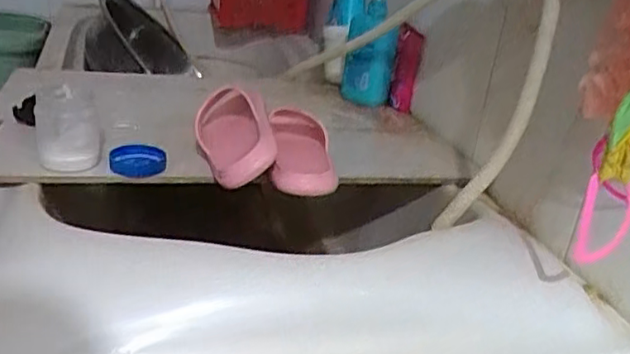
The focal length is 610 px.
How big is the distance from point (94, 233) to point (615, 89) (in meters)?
0.481

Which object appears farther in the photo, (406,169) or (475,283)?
(406,169)

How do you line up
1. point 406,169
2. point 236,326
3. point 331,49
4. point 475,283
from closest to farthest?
point 236,326 < point 475,283 < point 406,169 < point 331,49

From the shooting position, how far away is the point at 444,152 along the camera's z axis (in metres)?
0.948

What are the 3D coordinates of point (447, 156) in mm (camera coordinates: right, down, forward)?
(205, -31, 951)

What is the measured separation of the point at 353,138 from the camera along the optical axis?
3.299 feet

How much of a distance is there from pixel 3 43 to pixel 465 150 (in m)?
1.432

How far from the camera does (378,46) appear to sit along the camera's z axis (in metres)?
1.010

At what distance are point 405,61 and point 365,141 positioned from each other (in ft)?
0.533

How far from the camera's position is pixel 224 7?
170.9 centimetres

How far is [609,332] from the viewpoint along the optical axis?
591 millimetres

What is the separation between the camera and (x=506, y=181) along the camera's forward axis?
80.4cm

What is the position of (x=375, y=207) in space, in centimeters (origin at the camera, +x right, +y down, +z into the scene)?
(10.5, 5.2, 106.0)

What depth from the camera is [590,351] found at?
1.871 feet

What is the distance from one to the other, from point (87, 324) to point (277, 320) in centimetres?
15.8

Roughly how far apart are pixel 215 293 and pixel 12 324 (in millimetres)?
167

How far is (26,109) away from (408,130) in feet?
1.846

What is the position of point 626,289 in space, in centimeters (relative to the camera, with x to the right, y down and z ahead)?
(32.6, 11.8, 64.4)

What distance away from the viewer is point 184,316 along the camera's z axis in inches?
20.63

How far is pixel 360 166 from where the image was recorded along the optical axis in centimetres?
96.0

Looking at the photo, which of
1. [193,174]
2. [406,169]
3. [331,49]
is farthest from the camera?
[331,49]

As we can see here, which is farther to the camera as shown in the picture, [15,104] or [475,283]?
[15,104]

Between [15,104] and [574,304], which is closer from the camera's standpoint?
[574,304]
